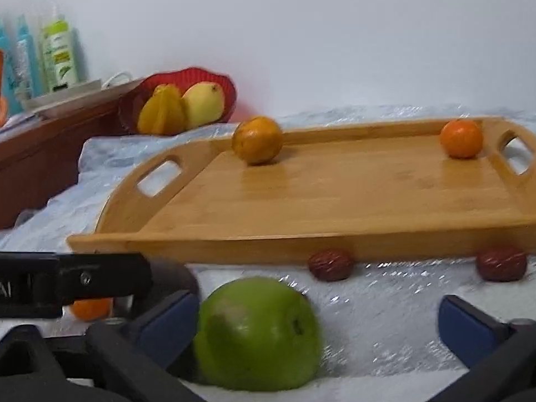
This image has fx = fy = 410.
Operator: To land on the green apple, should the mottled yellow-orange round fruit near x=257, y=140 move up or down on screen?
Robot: down
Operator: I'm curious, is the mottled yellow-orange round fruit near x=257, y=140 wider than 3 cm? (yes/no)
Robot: yes
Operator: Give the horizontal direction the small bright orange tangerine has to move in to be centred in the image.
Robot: left
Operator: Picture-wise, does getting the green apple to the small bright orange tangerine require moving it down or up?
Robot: up
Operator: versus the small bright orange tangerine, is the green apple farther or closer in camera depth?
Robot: closer
